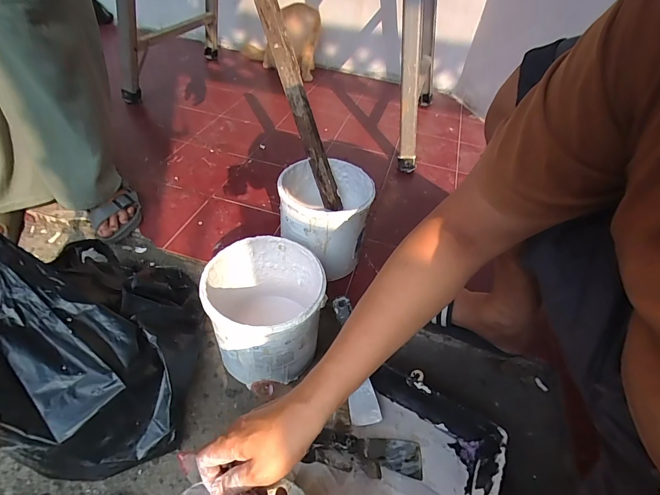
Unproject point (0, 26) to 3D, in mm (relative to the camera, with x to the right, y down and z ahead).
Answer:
(-486, -327, 512)

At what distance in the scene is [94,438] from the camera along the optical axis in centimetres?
45.7

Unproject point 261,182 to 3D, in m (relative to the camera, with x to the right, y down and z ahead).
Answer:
(-0.189, -0.178, 0.951)

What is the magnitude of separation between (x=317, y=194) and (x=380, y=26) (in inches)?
43.43

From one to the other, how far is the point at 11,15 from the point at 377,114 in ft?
3.48

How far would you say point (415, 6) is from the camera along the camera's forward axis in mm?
816

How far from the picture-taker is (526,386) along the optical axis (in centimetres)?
64.6

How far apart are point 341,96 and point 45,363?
1.34 m

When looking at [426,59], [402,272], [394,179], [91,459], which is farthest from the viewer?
[426,59]

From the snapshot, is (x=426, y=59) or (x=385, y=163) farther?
(x=426, y=59)

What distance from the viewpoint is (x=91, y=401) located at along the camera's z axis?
1.496ft

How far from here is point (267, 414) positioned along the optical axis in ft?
1.12

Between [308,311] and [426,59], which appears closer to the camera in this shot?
[308,311]

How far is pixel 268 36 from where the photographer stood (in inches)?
25.25

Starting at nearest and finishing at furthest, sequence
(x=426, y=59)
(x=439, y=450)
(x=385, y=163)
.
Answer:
(x=439, y=450) → (x=385, y=163) → (x=426, y=59)

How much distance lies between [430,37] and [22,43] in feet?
4.10

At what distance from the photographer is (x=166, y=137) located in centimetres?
118.6

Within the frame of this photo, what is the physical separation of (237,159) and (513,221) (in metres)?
0.89

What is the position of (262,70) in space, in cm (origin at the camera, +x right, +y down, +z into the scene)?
(-31.7, -83.2, 162.9)

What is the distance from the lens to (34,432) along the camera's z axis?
42.3cm

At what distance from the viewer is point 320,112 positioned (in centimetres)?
132.4

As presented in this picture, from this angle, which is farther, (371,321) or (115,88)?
(115,88)

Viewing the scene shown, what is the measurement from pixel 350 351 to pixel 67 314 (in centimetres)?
40.0
